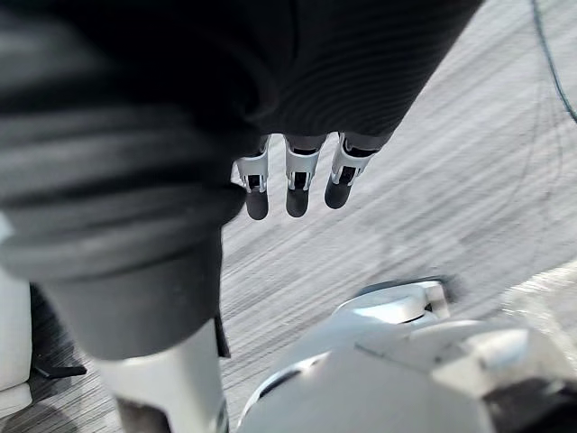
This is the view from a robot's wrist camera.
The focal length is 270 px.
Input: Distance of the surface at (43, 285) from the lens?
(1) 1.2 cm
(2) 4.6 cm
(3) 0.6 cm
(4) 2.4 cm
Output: 2
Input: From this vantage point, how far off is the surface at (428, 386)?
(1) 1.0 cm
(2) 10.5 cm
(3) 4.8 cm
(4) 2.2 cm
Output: 2
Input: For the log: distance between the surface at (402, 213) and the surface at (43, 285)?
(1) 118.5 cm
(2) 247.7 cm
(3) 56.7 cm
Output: 3
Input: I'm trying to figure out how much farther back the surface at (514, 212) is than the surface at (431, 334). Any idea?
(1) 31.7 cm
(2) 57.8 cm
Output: 1
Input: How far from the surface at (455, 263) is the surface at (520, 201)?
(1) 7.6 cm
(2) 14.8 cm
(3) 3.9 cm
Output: 2
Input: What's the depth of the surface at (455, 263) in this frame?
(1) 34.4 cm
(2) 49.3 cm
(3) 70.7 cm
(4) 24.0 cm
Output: 2
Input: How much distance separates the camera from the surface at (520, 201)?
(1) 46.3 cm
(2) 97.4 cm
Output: 1
